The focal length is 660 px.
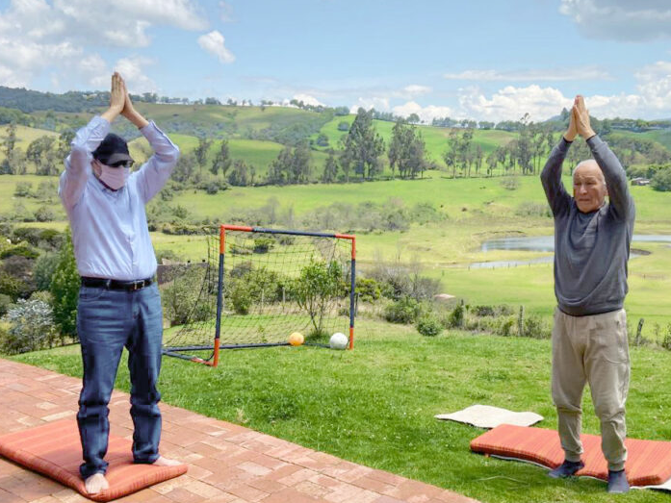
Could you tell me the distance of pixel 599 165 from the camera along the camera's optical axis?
366cm

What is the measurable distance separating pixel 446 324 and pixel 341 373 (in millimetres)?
14806

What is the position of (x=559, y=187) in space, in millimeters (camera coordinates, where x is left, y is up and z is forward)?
(-1365, 392, 3923)

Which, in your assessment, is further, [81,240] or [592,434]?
[592,434]

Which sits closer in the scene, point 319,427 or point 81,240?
point 81,240

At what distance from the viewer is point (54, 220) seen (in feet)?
232

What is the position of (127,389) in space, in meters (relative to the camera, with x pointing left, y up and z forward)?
(2.00, -1.35, 6.53)

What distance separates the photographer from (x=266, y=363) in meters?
8.07

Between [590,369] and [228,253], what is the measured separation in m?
8.02

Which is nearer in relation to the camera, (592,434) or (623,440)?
(623,440)

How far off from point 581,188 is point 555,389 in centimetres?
126

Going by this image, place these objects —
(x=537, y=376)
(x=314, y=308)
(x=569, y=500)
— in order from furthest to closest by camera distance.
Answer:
1. (x=314, y=308)
2. (x=537, y=376)
3. (x=569, y=500)

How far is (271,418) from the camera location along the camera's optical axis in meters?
5.46

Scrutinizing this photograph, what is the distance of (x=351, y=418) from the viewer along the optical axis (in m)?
5.44

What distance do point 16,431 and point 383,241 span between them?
5887cm

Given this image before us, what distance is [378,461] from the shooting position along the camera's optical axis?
4441 millimetres

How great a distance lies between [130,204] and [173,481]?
1690 millimetres

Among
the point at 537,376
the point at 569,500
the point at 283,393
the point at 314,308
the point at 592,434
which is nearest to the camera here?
the point at 569,500

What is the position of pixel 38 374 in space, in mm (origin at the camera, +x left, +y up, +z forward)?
(3003, -1265, 6952)

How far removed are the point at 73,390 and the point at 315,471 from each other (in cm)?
309

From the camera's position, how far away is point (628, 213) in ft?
12.0

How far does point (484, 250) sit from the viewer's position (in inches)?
2537

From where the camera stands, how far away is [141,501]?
377cm
